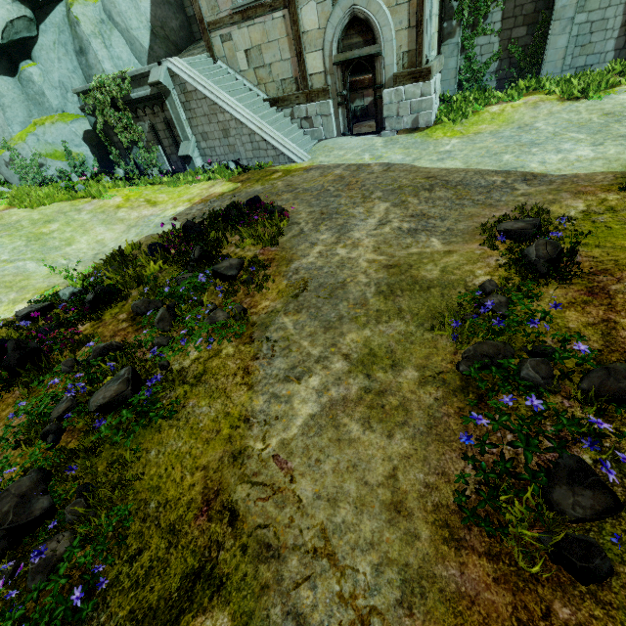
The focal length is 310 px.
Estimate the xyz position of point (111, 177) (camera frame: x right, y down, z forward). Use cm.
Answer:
(-834, -559, 1292)

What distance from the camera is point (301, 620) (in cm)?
216

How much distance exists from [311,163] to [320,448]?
10.5 m

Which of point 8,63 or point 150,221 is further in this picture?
point 8,63

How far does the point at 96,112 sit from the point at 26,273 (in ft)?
32.3

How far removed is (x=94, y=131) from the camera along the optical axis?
16.4 meters

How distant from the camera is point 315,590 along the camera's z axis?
7.43ft

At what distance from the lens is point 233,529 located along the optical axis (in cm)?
267

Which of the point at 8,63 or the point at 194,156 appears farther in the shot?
the point at 8,63

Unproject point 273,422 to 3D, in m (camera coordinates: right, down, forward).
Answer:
(-0.43, 1.18, 3.40)

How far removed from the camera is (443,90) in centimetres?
1303

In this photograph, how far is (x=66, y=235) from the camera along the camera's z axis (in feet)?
30.6

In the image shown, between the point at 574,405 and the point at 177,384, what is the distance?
4320mm

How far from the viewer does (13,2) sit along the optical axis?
1299 centimetres

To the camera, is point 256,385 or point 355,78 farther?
point 355,78

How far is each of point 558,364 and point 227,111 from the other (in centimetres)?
1277

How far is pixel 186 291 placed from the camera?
5629 mm

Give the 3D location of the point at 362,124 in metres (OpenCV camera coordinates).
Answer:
(2.11, -8.05, 13.38)

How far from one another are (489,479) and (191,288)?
17.3ft

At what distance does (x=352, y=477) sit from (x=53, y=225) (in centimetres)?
1147

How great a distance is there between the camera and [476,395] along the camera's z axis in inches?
125

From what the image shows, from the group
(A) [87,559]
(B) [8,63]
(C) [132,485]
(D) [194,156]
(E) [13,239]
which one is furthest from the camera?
(B) [8,63]

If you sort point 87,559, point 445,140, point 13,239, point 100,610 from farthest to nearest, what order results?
point 445,140
point 13,239
point 87,559
point 100,610
